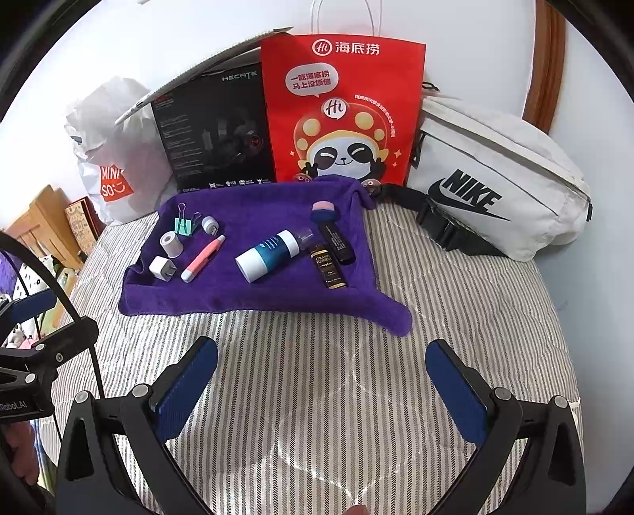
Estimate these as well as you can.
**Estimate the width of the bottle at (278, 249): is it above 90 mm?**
No.

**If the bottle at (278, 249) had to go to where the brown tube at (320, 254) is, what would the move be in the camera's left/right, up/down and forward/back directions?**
51 mm to the right, 6 mm down and 20 mm forward.

